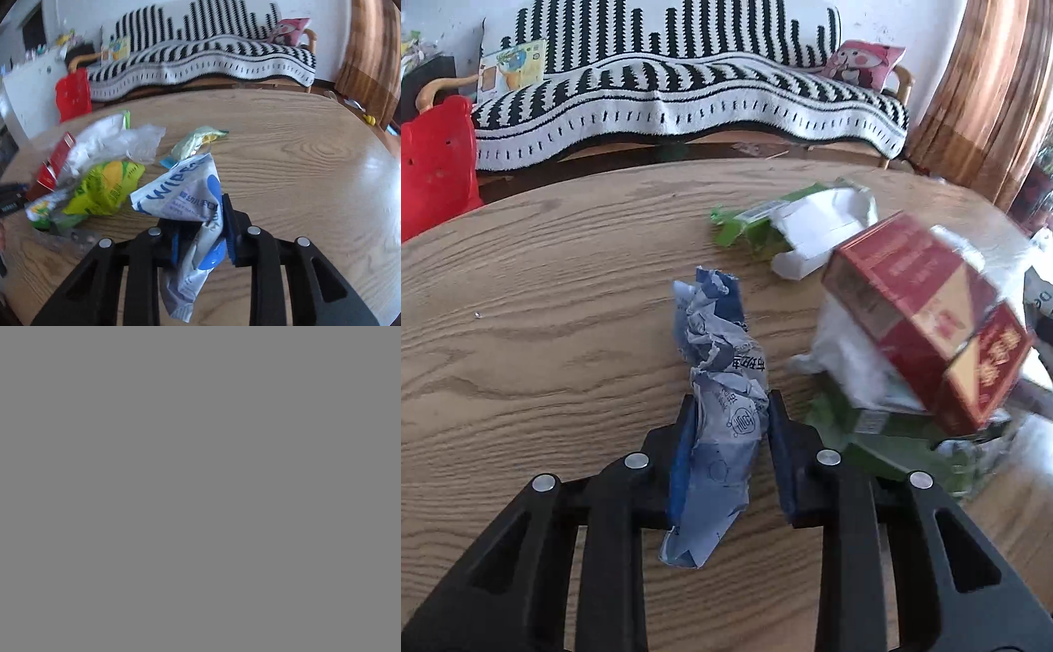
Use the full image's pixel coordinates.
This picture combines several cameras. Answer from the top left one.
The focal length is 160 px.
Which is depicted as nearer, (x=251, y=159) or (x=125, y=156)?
(x=125, y=156)

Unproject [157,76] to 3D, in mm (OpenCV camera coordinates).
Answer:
(-240, -472, 790)

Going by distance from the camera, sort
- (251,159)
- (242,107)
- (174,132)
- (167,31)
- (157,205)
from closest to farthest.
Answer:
(157,205) < (251,159) < (174,132) < (242,107) < (167,31)

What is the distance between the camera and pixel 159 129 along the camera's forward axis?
19.1 cm

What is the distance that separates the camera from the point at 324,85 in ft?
4.556

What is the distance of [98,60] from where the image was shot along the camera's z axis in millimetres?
1074

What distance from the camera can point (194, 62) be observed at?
2.453ft

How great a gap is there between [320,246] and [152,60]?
98.8 centimetres

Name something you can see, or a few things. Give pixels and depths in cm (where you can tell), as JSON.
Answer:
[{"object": "red box", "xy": [53, 164]}, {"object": "pale yellow wrapper", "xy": [195, 143], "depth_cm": 19.8}, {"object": "yellow-green bag", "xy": [107, 185], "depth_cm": 13.1}]

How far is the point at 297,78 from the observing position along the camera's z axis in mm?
753

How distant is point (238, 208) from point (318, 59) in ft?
6.640

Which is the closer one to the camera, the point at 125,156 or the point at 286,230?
the point at 286,230

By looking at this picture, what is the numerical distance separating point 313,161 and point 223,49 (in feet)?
2.632

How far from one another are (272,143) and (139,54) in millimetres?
1020

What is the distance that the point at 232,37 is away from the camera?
3.260 feet

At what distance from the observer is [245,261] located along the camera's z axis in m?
0.065

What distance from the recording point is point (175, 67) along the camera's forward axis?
760 millimetres

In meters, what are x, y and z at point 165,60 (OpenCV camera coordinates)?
(-0.193, -0.547, 0.747)
